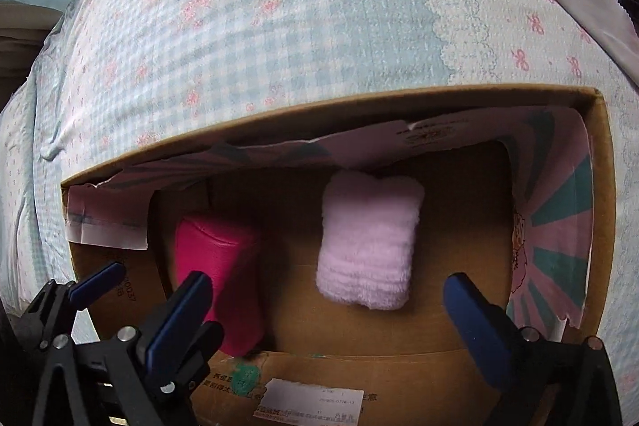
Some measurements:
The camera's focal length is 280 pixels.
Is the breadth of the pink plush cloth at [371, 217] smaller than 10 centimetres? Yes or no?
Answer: Yes.
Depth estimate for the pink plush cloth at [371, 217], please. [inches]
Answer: Around 5 inches.
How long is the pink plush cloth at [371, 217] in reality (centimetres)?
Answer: Around 7 centimetres.
